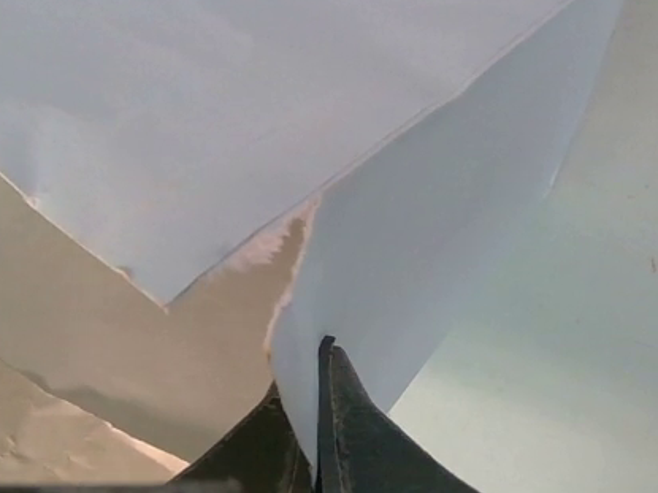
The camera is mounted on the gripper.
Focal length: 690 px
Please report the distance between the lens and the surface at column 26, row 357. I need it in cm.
That's 22.4 centimetres.

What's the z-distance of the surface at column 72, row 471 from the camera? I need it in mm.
Close to 193 millimetres.

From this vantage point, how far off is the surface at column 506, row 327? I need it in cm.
31.5 centimetres or so.

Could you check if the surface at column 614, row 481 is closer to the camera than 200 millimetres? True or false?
False

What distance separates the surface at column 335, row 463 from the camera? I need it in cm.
I'd estimate 8.3 centimetres.

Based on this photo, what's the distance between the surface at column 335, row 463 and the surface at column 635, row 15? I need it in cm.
32.4 centimetres

